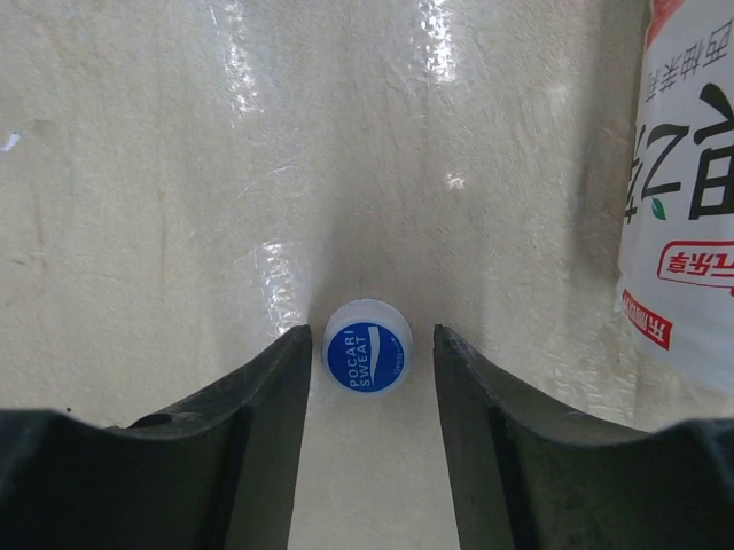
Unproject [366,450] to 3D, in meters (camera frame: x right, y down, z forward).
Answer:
(-0.004, 0.064, 0.171)

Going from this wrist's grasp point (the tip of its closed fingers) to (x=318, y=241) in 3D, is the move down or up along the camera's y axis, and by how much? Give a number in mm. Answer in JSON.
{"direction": "up", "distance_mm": 31}

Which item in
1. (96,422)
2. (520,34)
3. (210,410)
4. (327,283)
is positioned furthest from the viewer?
(96,422)

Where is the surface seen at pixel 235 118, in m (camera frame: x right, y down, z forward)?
(-0.044, -0.051, 0.140)

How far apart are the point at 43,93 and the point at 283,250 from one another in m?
0.089

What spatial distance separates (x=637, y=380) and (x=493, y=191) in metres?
0.085

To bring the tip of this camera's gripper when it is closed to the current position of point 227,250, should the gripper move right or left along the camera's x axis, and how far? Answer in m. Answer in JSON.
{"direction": "left", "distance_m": 0.049}

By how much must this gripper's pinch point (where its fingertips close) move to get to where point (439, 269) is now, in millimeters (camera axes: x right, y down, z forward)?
(23, -22, 1)

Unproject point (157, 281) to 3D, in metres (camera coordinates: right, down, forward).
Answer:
(-0.076, 0.000, 0.156)

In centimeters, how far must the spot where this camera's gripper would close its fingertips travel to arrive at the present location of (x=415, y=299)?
1.9

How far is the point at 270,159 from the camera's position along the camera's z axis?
14.3cm

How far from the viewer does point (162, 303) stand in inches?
6.23

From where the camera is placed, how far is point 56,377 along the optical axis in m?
0.169

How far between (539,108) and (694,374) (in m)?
0.084

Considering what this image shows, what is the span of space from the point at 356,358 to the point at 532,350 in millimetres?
62

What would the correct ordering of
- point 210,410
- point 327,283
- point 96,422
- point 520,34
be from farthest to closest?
point 96,422, point 327,283, point 520,34, point 210,410

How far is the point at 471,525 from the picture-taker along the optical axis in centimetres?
8.5

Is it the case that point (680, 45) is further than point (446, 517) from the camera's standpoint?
No

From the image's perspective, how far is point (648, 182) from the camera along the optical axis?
106mm

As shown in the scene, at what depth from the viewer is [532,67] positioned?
132 millimetres

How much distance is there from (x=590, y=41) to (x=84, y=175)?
0.163 m

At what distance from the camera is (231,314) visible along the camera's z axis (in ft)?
0.519

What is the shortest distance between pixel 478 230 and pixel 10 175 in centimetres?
15.6

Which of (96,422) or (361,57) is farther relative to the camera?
(96,422)

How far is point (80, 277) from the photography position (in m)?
0.157

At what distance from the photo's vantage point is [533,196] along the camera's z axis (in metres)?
0.142

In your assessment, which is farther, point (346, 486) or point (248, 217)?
point (346, 486)
